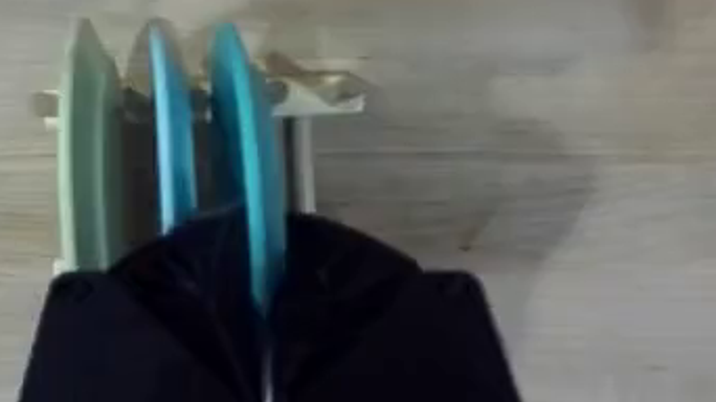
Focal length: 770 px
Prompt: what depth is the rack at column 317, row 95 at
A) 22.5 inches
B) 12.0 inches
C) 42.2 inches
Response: B

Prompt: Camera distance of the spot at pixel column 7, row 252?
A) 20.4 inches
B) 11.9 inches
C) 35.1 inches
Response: B

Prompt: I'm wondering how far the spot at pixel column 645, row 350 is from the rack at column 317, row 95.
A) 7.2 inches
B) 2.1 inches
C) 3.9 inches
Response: A

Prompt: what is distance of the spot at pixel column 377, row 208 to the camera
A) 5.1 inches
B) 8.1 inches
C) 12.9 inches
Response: C

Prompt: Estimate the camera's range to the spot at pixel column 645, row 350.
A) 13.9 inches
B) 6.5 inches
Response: A

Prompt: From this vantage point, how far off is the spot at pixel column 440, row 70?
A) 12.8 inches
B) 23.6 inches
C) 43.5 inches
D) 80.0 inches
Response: A

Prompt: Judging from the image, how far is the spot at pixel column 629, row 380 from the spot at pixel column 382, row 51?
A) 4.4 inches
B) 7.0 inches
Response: B

